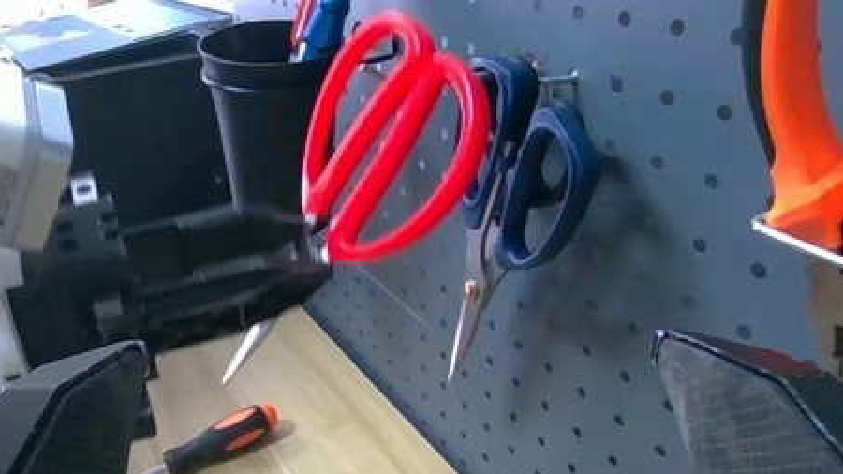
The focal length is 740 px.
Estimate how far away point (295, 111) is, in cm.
41.3
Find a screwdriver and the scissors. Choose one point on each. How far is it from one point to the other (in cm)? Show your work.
Screwdriver: at (236, 435), depth ≈ 52.1 cm
Scissors: at (403, 103), depth ≈ 24.7 cm
Gap across the image ≈ 18.6 cm
Depth gap = 52.1 − 24.7 = 27.4 cm
Distance = √(gap across the image² + depth gap²) = √(18.6² + 27.4²) = 33.1 cm
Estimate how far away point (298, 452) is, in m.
0.52
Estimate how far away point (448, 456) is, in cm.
50.6
